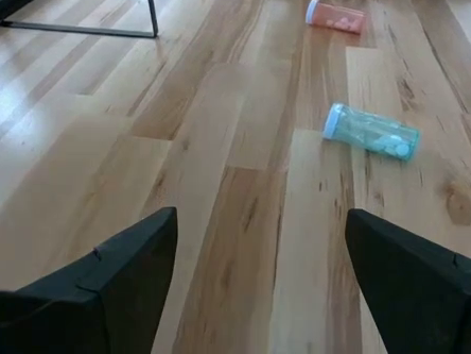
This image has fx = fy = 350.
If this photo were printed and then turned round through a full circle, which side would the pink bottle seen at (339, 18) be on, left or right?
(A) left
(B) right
(B)
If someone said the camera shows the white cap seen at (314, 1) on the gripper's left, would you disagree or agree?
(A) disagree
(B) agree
(A)
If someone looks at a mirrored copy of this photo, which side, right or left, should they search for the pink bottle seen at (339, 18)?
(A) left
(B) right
(A)
